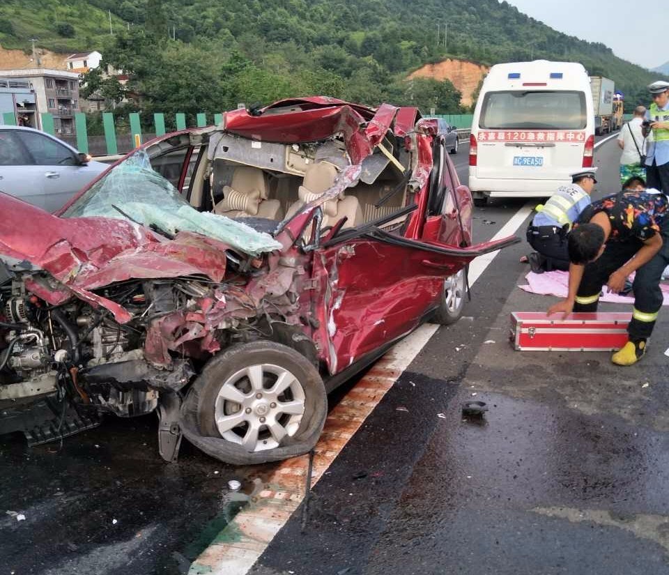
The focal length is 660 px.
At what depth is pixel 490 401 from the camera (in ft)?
13.8

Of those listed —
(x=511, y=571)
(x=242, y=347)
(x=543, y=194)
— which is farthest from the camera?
(x=543, y=194)

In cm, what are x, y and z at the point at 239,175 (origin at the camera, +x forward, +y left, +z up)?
(534, 76, 90)

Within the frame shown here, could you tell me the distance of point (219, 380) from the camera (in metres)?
3.22

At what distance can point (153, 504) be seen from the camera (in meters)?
3.08

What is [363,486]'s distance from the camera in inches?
127

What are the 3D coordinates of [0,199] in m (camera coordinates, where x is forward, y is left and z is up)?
(3.25, 1.63, 0.43)

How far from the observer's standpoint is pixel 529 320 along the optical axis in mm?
4980

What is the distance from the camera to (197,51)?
4503cm

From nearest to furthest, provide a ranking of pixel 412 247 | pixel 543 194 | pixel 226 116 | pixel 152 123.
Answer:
pixel 412 247 < pixel 226 116 < pixel 543 194 < pixel 152 123

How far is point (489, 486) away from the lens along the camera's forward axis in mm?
3225

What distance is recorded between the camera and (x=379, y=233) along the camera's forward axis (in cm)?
383

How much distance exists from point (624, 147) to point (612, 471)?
26.7ft

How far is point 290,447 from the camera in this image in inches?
134

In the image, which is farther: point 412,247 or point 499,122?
point 499,122

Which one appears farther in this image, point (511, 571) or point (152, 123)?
point (152, 123)

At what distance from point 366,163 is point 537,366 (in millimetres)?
1886

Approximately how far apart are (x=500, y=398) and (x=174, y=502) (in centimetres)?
215

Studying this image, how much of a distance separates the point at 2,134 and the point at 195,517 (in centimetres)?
679

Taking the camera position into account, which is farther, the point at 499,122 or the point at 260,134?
the point at 499,122

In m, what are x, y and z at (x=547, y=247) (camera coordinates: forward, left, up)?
(7.09, -2.27, 0.42)

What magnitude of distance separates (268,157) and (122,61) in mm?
37227

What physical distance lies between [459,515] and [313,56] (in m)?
78.5
